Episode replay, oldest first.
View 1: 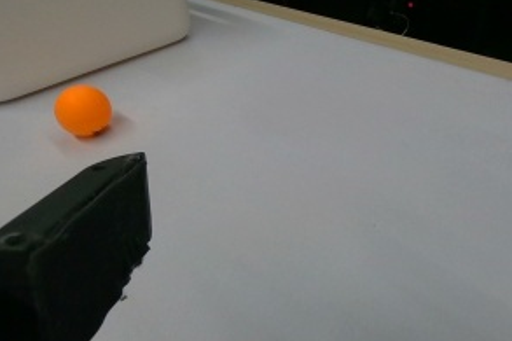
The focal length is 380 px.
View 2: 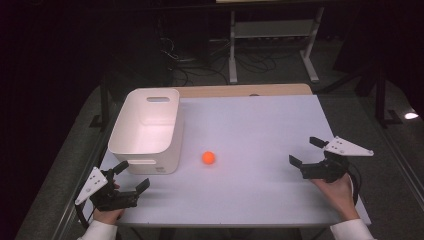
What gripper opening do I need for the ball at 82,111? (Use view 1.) About 1.7 in, judging by the image.
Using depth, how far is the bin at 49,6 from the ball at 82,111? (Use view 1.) 5.1 in or so.
